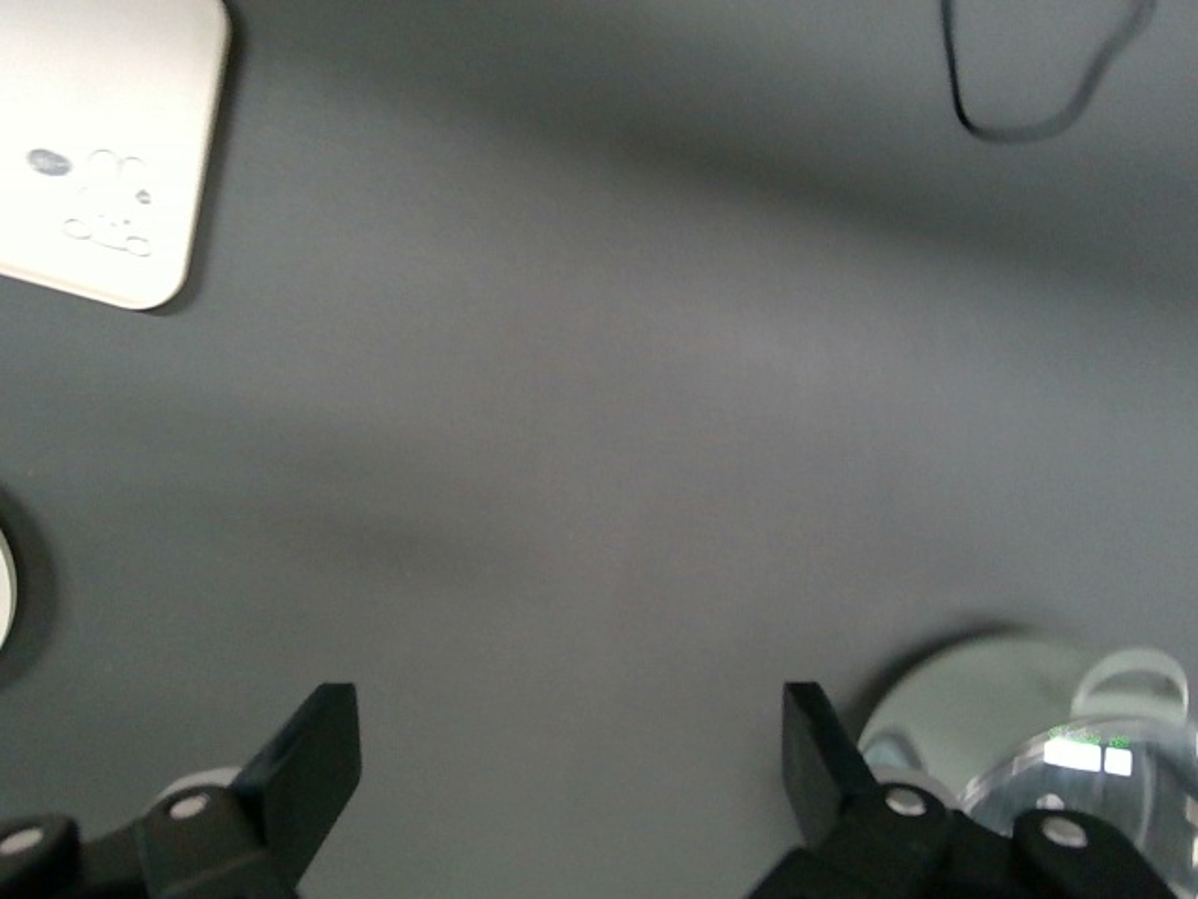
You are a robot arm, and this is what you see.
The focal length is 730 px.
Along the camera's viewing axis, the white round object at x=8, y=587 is 521 mm out.
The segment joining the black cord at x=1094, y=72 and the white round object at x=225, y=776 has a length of 806 mm.
